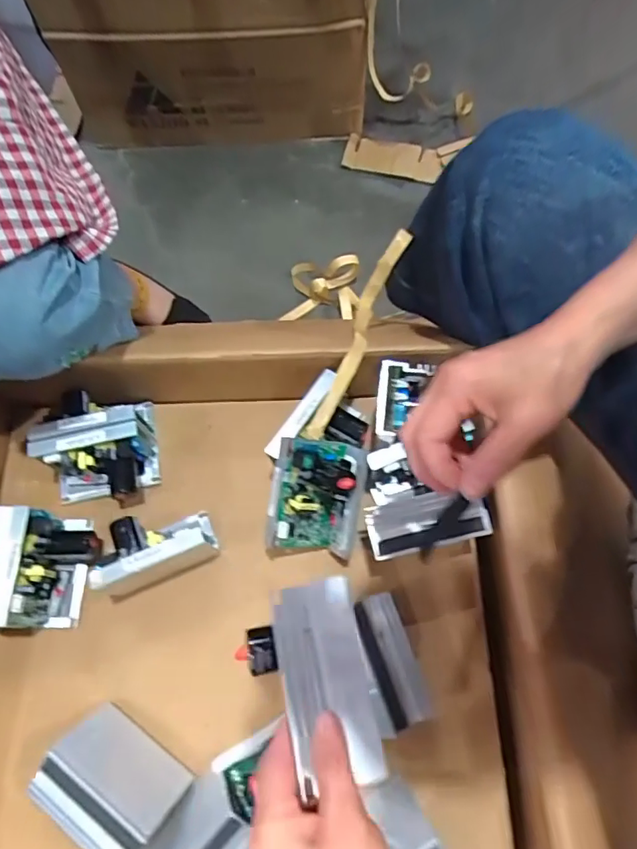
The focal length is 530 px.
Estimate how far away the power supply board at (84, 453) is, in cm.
57.9
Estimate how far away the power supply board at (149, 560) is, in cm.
54.7
